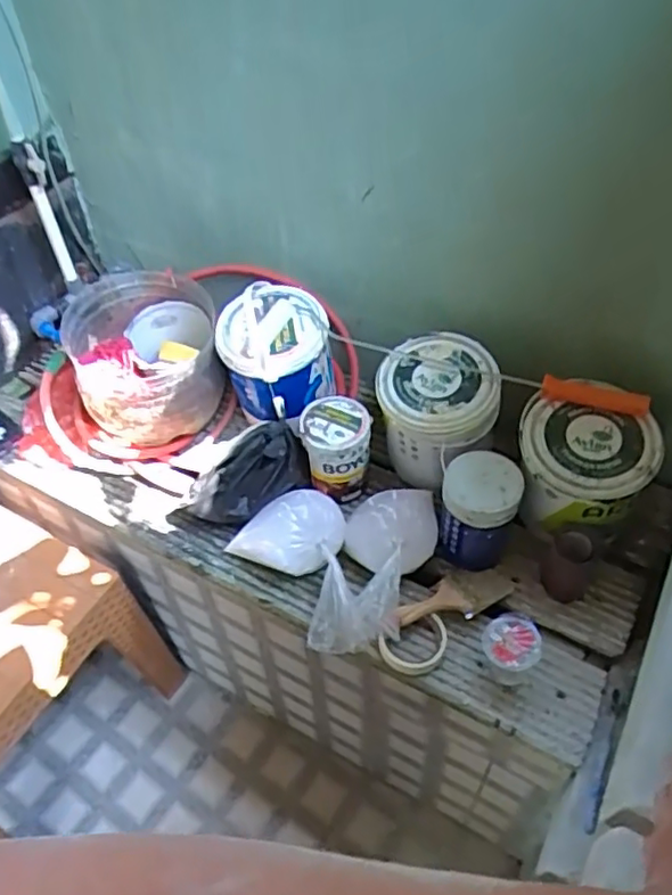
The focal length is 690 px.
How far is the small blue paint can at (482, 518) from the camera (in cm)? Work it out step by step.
Opposite edges: (480, 450), (480, 571)
Actual span ≈ 17.9 cm
Span in the image = 571 - 450 = 121 px
Depth = focal length × actual span / span in the image = 690 × 17.9 / 121 = 102.1 cm
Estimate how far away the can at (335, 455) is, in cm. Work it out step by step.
Opposite edges: (339, 396), (339, 502)
Actual span ≈ 17.2 cm
Span in the image = 502 - 396 = 106 px
Depth = focal length × actual span / span in the image = 690 × 17.2 / 106 = 112.0 cm
